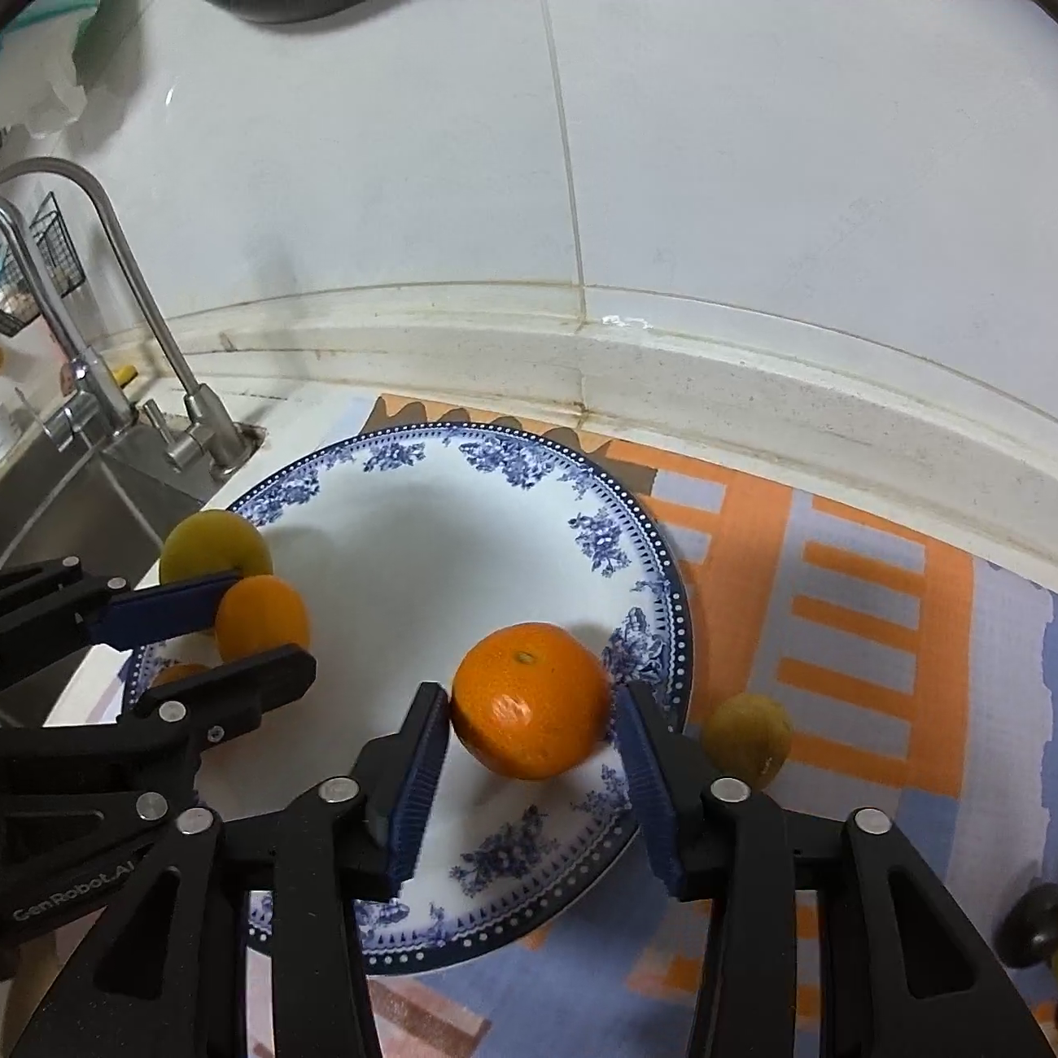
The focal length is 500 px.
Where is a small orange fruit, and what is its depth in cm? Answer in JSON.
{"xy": [531, 696], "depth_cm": 10.8}
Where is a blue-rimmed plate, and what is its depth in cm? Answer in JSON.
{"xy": [427, 538], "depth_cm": 19.4}
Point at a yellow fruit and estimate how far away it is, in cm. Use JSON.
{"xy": [210, 541], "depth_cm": 15.5}
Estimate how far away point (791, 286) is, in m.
0.156
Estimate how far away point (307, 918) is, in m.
0.047
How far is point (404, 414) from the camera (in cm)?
24.9
